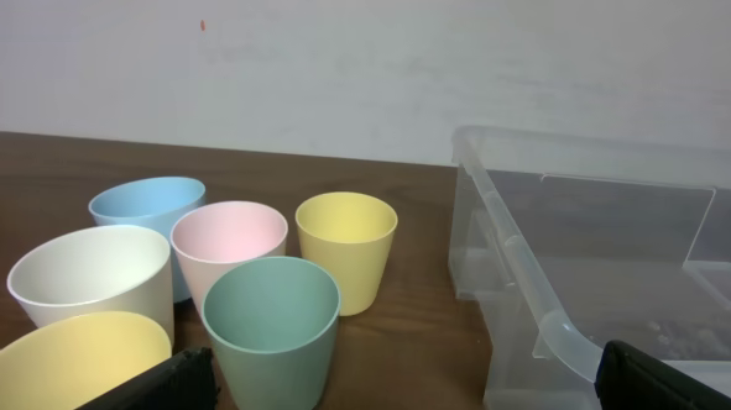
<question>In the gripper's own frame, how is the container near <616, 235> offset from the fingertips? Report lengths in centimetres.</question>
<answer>In the end effector's own frame, reaching the container near <616, 235> takes a move of 23.3 centimetres right, 12.7 centimetres down and 30.8 centimetres forward.</answer>
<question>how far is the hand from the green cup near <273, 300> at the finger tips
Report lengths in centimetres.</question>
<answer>19.1 centimetres, roughly.</answer>
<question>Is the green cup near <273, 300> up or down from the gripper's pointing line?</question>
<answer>For pointing at the green cup near <273, 300>, the required vertical shift in the gripper frame is down.</answer>
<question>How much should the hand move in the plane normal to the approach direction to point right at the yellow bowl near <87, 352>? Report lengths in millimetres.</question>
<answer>Move the gripper 160 millimetres left and 78 millimetres down.</answer>
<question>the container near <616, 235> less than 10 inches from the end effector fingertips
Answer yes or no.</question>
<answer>no</answer>
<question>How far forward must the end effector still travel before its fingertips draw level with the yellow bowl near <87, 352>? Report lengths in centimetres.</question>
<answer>Around 8.4 centimetres to go.</answer>
